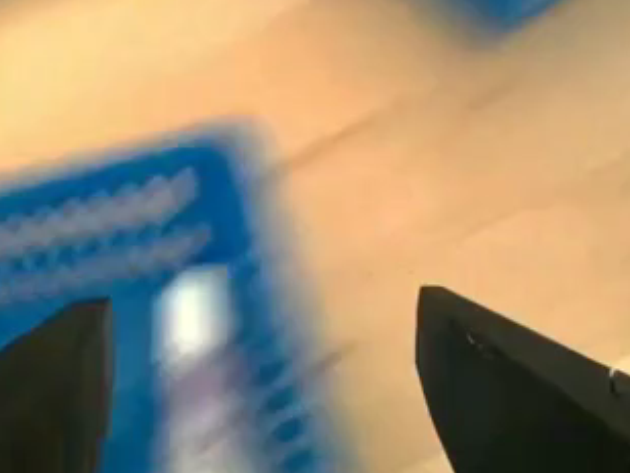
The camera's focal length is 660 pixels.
What distance is point (25, 115) from the camera at, in m? Answer: about 0.212 metres
how far is point (66, 154) from point (301, 50) in real life
(Unit: m) Answer: about 0.086 metres
What distance separates point (281, 62) from point (297, 207), in m? Answer: about 0.052 metres
What's the range from the camera to point (475, 93), in m? Answer: about 0.218 metres
